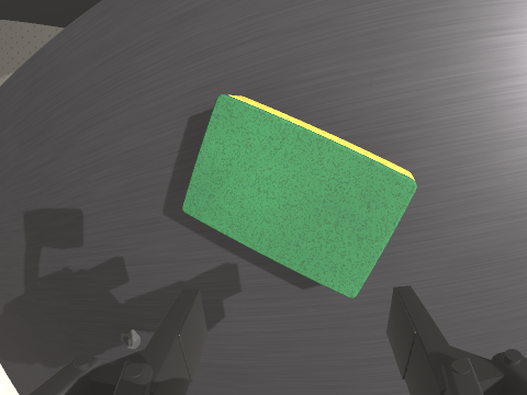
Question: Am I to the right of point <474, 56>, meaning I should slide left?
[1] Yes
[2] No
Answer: 2

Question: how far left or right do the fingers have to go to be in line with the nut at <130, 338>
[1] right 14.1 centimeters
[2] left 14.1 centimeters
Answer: 2

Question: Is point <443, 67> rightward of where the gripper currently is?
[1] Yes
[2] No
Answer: 1

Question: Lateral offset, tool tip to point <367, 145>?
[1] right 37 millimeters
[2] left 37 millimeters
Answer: 1

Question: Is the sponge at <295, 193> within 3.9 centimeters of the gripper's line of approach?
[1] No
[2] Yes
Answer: 2

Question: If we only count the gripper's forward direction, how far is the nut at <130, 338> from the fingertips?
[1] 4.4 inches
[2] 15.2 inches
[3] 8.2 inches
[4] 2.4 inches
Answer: 1

